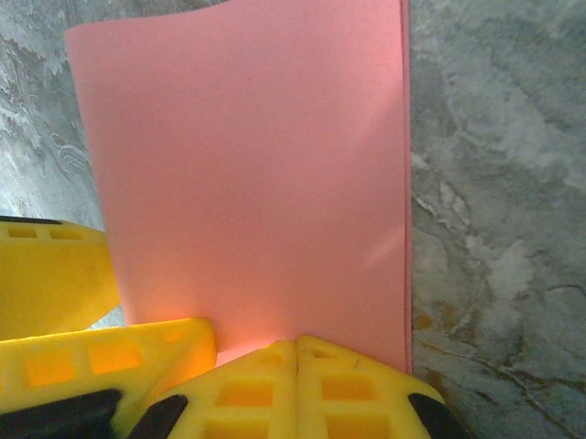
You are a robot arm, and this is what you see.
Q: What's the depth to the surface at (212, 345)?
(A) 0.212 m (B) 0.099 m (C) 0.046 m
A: B
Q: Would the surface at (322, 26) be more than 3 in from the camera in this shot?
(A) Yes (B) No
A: B
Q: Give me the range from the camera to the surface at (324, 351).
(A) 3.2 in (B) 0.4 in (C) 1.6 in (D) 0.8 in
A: A
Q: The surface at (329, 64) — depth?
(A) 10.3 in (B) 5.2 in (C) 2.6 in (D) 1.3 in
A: C
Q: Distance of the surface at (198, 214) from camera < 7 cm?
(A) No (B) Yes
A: A
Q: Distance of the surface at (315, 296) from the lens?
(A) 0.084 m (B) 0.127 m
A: A
